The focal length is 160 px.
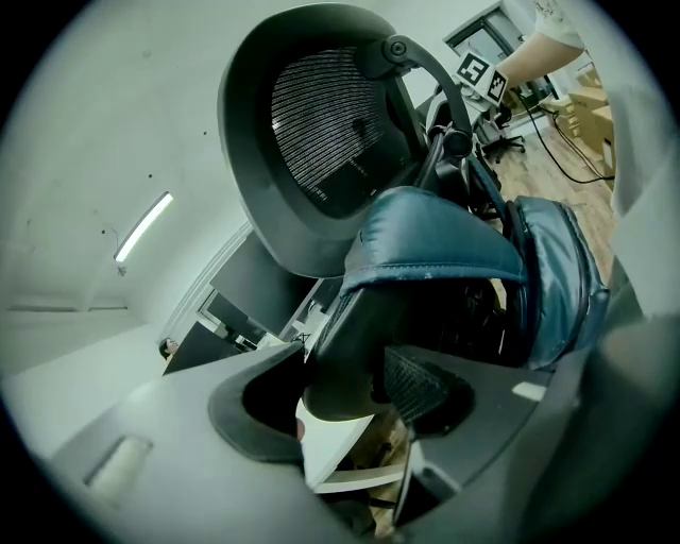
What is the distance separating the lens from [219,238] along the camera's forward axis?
2514 millimetres

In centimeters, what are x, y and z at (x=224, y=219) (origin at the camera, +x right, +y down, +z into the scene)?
(-218.6, -94.6, 255.2)

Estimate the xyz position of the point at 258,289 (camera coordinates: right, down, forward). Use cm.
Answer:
(-27.6, 6.6, 49.9)

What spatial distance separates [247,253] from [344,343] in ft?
1.784

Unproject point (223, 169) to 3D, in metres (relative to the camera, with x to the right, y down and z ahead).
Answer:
(-2.178, -1.861, 2.289)

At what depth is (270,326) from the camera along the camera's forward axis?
0.488 m

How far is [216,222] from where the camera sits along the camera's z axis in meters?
2.461

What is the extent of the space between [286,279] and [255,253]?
5.60 inches

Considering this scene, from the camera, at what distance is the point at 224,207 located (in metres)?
2.536

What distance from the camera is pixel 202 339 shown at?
667mm

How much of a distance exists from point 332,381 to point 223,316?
37.60 inches

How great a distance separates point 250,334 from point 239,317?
0.374ft

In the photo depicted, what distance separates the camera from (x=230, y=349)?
0.740 m

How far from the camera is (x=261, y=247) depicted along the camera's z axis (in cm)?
52.8

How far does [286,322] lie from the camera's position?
1.683ft

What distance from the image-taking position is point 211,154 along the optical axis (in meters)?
1.869
